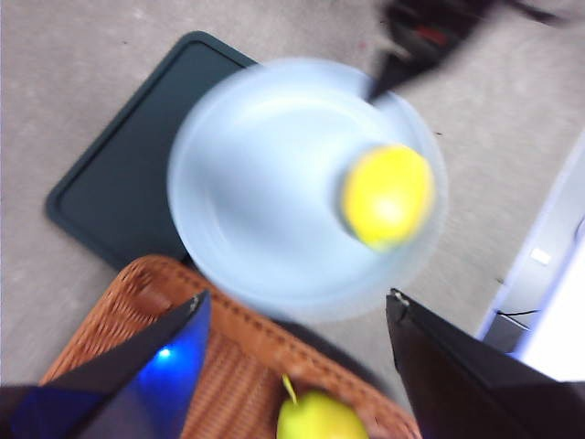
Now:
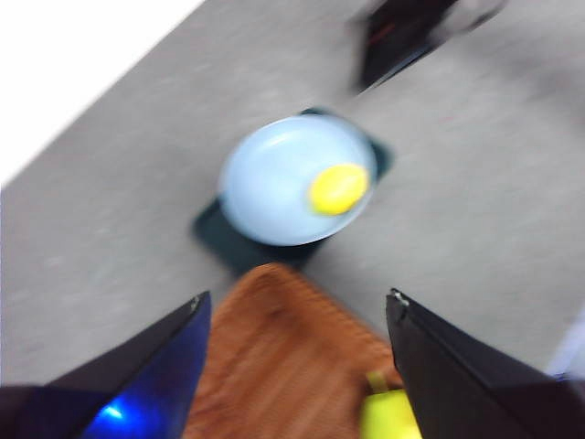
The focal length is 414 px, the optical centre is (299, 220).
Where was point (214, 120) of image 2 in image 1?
[60, 54]
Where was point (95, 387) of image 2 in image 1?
on the gripper
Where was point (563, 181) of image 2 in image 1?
[489, 118]
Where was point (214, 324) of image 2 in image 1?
[83, 343]
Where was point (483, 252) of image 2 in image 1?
hidden
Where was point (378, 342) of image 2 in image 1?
[293, 342]
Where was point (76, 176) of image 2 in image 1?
out of view
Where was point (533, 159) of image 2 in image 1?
[457, 93]
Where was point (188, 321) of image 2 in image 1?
on the gripper
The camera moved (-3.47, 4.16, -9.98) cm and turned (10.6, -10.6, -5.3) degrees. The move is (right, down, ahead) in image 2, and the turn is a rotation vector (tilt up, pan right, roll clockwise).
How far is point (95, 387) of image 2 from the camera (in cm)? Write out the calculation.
Match in image 1: it moves with the camera, so can't triangulate
Depth ≈ 7.7 cm
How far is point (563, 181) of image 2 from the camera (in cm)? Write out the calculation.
Match in image 1: (489, 118)
Lens distortion: small
Corrected for the turn = (489, 118) rotated by (-10.6, 10.6, 5.3) degrees = (591, 213)
Disparity in y = 213 − 181 = 32 px
Pixels from centre = 213 − 220 = -7 px
Depth = (focal length × move down − pixels from centre × move ahead) / disparity = (414 × 4.16 − (-7) × (-9.98)) / 32 = (1722.24 − 69.86) / 32 = 1652.38 / 32 = 51.6 cm
